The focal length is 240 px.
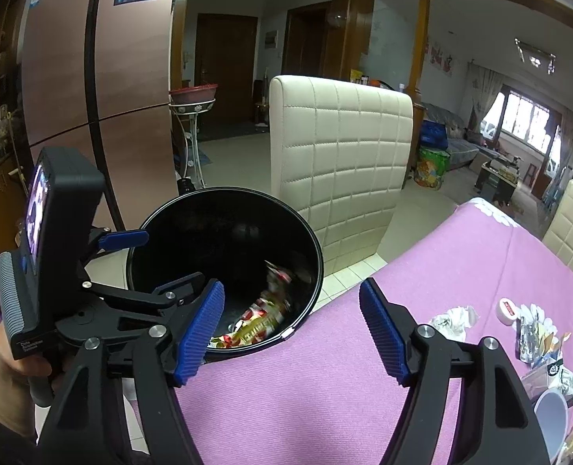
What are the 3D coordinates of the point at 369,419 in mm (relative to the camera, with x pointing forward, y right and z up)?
(141, 64, -147)

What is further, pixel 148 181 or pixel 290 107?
pixel 148 181

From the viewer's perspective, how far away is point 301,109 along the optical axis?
360mm

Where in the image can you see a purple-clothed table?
(430,271)

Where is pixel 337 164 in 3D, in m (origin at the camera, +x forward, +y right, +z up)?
(0.462, 0.101, 0.135)

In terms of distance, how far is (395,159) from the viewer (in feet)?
1.768

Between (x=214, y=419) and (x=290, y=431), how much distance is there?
0.056 meters

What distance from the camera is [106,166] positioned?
0.972 m

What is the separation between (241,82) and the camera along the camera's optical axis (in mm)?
3442

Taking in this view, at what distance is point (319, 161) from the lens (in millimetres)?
430

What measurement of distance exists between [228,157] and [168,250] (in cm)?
247.9

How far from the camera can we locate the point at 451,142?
3.010 m

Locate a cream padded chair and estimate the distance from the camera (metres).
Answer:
(343, 145), 0.448 metres

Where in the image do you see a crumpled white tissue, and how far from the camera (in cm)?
(453, 318), 18.5 cm

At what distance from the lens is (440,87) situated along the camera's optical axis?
312.7 cm

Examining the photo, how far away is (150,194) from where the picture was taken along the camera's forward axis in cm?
121.1

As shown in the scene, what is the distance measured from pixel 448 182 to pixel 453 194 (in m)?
0.358

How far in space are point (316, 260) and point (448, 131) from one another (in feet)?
15.055

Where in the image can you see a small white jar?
(507, 311)

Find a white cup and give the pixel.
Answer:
[552, 417]

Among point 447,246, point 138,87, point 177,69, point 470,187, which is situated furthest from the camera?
point 470,187

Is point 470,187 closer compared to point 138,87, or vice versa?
point 138,87
